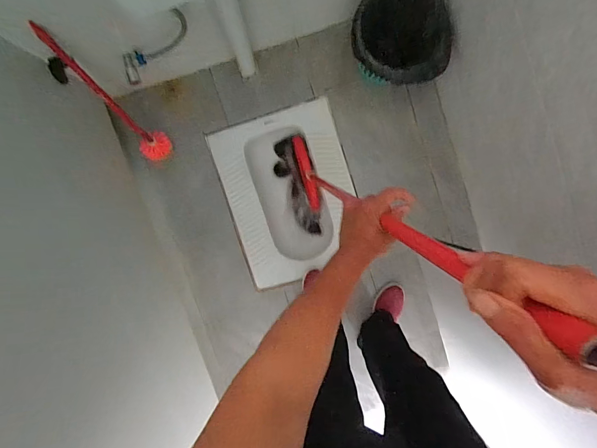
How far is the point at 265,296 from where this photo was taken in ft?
4.274

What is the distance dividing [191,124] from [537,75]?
995mm

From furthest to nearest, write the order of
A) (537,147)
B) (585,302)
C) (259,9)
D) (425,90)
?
1. (425,90)
2. (259,9)
3. (537,147)
4. (585,302)

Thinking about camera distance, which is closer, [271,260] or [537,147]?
[537,147]

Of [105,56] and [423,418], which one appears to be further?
[105,56]

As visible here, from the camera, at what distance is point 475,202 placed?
48.07 inches

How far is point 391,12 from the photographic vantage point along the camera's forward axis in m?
1.019

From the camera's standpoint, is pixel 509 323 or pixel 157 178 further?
pixel 157 178

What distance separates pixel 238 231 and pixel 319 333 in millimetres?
921

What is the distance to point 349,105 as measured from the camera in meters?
1.201

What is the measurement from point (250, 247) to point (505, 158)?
866 mm

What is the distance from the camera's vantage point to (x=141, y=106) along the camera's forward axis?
3.586 feet

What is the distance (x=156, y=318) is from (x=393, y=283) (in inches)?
31.36

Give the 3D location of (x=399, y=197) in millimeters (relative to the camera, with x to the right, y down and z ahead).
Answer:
(154, -40, 531)

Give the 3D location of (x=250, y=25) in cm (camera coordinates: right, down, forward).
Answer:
(-15.2, -62.9, 110.7)

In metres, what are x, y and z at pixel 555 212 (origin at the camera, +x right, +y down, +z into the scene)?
(0.624, -0.029, 0.843)

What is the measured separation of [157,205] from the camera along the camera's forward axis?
3.922 ft

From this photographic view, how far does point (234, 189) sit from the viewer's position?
4.172 ft

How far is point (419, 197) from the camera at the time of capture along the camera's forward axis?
1.258m

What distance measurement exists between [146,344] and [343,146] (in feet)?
2.971

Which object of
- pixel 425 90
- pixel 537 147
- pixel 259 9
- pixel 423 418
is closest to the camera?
pixel 423 418

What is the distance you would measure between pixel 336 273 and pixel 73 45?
879 mm

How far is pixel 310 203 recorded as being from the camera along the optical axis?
4.379ft
